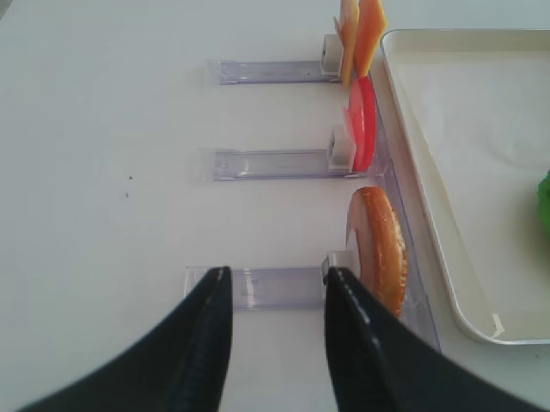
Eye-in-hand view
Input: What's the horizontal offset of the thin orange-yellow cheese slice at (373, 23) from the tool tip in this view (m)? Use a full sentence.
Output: Measured left/right from the fingertips, the thin orange-yellow cheese slice at (373, 23) sits 0.096 meters right.
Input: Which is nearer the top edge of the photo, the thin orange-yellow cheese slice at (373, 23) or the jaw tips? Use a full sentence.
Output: The thin orange-yellow cheese slice at (373, 23) is nearer the top of the photo than the jaw tips.
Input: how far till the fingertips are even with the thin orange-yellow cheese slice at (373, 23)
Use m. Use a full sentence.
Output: Looking down the gripper's axis, the fingertips are behind the thin orange-yellow cheese slice at (373, 23) by 0.331 meters.
